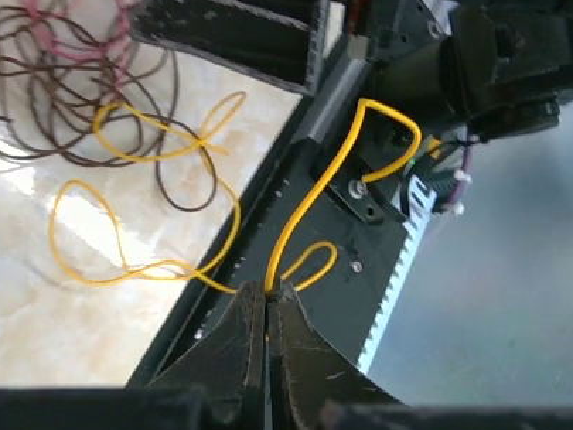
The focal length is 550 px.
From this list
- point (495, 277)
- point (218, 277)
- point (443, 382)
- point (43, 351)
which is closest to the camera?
point (43, 351)

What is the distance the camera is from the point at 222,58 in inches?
8.22

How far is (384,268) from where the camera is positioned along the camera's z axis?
1.294ft

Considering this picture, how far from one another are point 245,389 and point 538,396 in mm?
519

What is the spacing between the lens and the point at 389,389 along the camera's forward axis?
0.39 metres

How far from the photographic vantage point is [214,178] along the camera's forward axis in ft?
1.04

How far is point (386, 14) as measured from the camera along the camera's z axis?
0.627 feet

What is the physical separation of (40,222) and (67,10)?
4.24 inches

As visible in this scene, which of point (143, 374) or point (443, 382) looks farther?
point (443, 382)

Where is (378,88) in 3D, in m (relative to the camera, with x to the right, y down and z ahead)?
(0.065, -0.089, 0.395)

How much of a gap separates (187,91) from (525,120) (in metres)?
0.19

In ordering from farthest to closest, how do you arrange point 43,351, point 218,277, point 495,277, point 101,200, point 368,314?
point 495,277 → point 368,314 → point 218,277 → point 101,200 → point 43,351

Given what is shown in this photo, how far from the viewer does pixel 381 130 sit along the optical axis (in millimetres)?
397

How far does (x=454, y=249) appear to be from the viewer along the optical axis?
1.496 feet

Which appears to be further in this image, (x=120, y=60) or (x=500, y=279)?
(x=500, y=279)

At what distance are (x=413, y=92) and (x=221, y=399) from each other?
0.33 m

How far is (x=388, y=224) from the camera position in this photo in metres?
0.40

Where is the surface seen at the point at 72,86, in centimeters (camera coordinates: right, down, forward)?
(-10.6, -6.3, 27.0)

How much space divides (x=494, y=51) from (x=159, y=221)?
20.5 centimetres

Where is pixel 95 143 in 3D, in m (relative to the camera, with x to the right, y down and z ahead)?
(-0.096, -0.036, 0.274)

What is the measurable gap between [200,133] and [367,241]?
142 millimetres

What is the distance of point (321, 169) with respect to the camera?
14.33 inches

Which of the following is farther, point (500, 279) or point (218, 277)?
point (500, 279)
